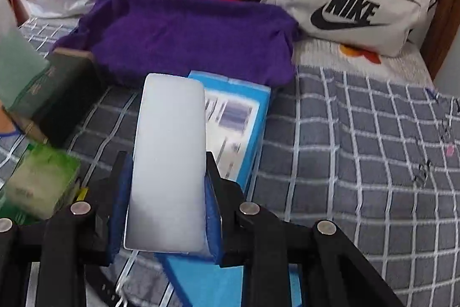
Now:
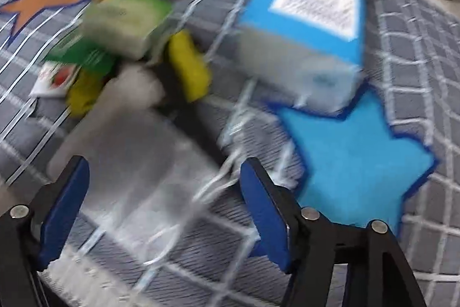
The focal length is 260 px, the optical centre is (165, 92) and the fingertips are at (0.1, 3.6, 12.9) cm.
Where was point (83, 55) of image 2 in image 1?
[12, 213]
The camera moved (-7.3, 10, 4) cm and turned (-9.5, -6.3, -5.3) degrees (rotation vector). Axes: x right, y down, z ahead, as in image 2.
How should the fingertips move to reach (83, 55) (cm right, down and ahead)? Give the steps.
In image 1: (12, 213)
Lens distortion: too large to triangulate
Depth by eye ~ 19.2 cm
Right of the camera ~ -6.3 cm
Down from the camera ~ -2.9 cm
From the fingertips = (right, down, depth) - fingertips = (-6.3, -2.9, 19.2) - (0.1, 3.6, 12.9) = (-6.4, -6.5, 6.3) cm
Between the fingers? no
